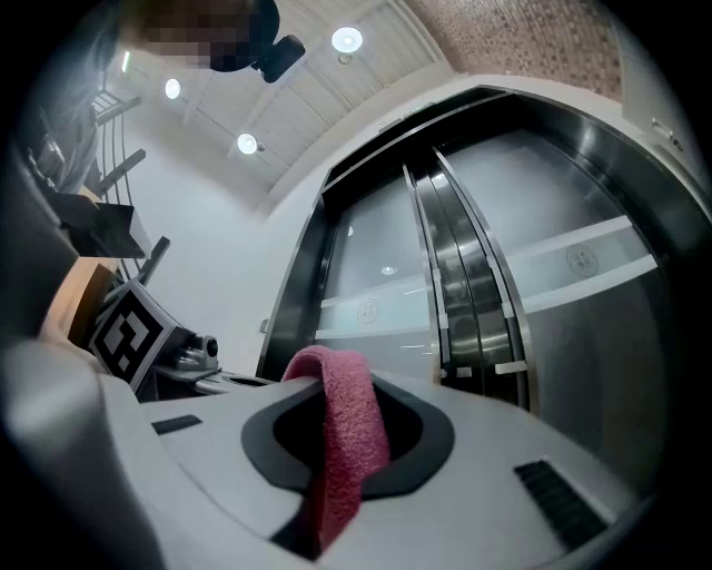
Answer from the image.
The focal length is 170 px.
Of the pair the point at (465, 332) and the point at (330, 257), the one farther out is the point at (330, 257).
Of the pair the point at (328, 188) and the point at (289, 163), the one farther out is the point at (289, 163).
Of the pair the point at (383, 248) and the point at (302, 135), the one farther out is the point at (302, 135).
From where the picture was taken, the point at (282, 180) is about 3.94m away.
The distance from the point at (302, 135) to the point at (328, 188) is 3.43m.
